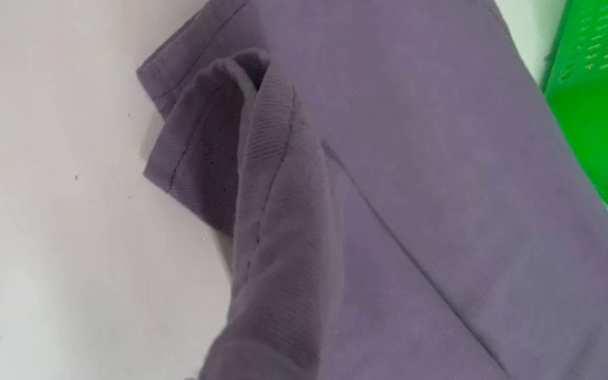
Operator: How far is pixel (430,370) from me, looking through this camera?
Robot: 11.1 in
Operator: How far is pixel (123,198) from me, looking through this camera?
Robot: 7.6 in
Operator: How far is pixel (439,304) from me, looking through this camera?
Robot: 11.2 in
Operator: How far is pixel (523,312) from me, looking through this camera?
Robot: 12.8 in
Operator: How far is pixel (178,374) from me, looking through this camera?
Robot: 8.2 in
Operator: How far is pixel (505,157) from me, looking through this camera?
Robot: 12.5 in
